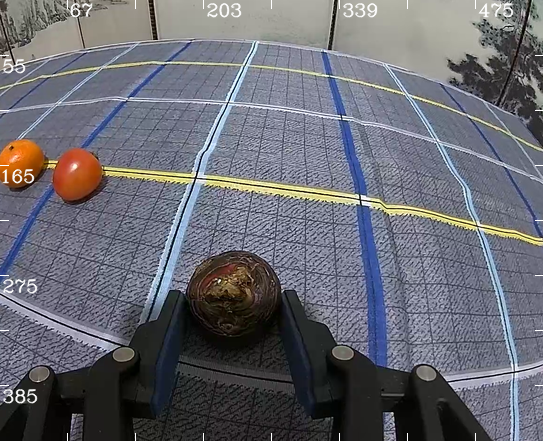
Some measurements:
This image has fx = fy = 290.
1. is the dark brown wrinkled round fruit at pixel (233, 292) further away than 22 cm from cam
No
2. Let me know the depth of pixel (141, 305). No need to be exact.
12 cm
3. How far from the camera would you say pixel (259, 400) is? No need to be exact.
10 cm
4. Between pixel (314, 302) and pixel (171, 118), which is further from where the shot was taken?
Pixel (171, 118)
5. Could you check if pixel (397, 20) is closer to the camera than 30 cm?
No
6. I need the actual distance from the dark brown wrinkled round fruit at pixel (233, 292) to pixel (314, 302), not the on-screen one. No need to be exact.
5 cm
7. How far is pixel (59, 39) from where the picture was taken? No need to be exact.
79 cm
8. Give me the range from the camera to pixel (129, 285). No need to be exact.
12 cm
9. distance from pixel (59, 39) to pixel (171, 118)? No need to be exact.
118 cm
